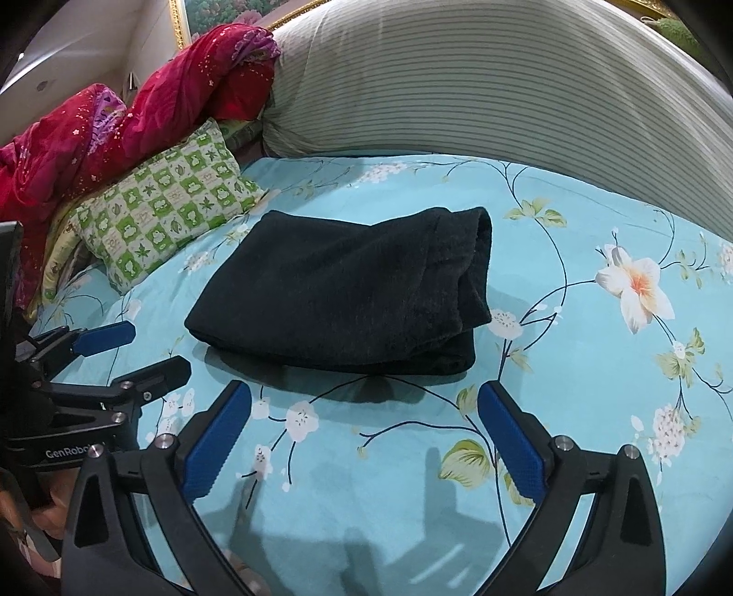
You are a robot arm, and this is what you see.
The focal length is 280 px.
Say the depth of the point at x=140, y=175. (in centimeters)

Its depth is about 34.4 cm.

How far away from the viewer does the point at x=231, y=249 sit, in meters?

0.382 m, roughly.

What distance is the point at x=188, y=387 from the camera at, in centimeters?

The depth is 21.2 cm.

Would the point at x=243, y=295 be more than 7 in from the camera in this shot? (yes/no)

Yes

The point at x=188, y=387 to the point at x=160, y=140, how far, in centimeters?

About 45.3 cm.

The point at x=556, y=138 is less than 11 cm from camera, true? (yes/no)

No

